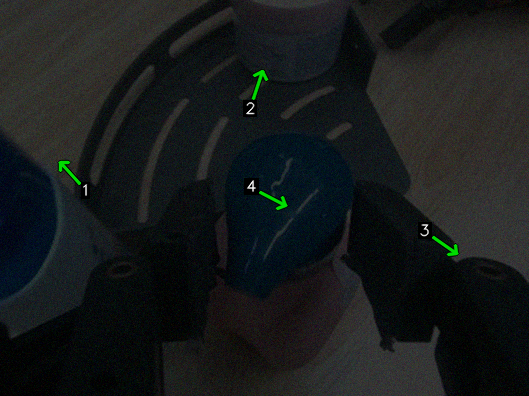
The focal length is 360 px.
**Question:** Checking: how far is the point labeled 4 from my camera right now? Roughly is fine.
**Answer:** 10 cm

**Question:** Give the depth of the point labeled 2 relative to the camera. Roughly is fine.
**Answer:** 30 cm

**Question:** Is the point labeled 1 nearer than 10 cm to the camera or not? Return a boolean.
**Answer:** false

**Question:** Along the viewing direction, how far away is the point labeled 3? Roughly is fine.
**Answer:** 24 cm

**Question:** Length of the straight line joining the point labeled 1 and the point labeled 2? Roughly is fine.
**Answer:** 18 cm

